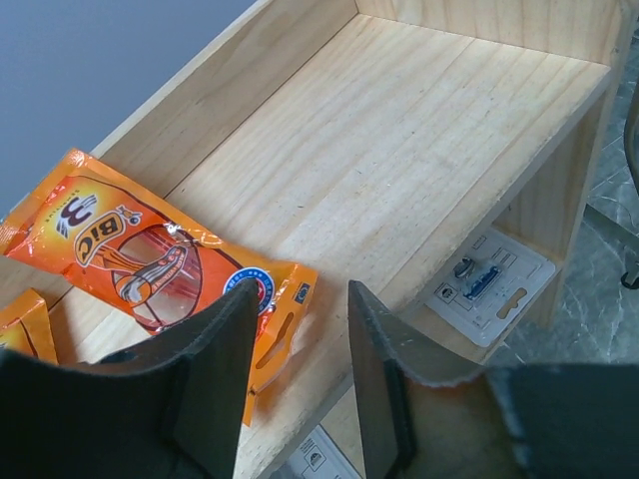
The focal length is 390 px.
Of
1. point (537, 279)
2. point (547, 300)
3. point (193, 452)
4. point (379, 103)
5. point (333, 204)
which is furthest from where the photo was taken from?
point (547, 300)

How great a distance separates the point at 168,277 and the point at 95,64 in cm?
28.1

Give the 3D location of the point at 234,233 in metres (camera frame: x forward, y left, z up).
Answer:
(0.231, 0.049, 0.005)

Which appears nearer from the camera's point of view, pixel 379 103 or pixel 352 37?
pixel 379 103

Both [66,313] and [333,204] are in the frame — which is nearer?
[333,204]

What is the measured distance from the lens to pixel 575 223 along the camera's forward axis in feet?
1.004

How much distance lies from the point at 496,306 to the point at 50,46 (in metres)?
0.456

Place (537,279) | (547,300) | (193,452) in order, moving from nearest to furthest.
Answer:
(193,452)
(537,279)
(547,300)

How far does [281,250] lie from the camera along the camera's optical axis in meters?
0.211

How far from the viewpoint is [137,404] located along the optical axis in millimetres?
52

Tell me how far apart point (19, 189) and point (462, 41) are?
41.4 centimetres

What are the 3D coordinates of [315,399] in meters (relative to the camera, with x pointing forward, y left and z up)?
(0.165, 0.001, -0.067)

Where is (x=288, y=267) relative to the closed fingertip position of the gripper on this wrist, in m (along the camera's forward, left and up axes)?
(0.041, 0.009, 0.005)

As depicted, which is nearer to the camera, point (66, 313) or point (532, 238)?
point (66, 313)

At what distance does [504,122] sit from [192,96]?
18.5 cm

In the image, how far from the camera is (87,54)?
35.0 cm

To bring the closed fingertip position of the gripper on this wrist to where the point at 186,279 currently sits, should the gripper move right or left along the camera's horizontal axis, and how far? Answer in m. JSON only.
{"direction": "left", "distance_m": 0.058}

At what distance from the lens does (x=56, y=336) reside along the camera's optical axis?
9.61 inches

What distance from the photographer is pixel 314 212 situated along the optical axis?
0.215 m

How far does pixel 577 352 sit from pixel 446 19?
459 mm

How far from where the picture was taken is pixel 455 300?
14.71 inches

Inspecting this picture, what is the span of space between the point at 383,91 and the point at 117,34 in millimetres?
268

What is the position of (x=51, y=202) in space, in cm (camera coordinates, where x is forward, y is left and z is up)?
(21.4, 14.8, 2.2)

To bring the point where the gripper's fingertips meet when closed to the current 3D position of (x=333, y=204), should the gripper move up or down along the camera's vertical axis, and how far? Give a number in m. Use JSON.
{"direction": "up", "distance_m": 0.038}

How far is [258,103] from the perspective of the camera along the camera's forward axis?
0.280 m

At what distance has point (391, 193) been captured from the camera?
0.661ft

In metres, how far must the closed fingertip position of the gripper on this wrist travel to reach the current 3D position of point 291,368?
0.048
